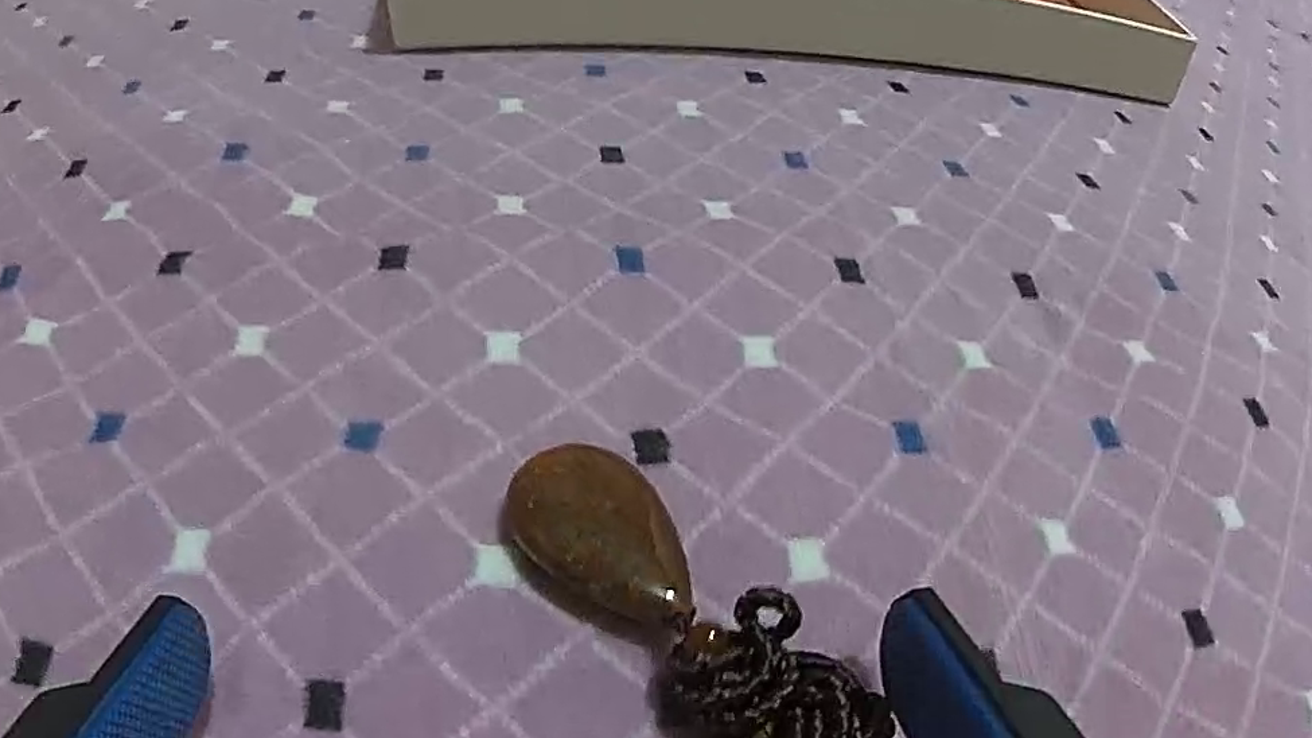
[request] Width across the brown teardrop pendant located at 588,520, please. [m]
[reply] 0.02m
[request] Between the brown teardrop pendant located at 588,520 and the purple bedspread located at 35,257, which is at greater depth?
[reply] the purple bedspread
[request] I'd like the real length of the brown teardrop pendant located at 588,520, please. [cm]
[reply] 4cm
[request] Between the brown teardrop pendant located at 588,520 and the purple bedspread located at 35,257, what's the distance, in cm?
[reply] 16cm
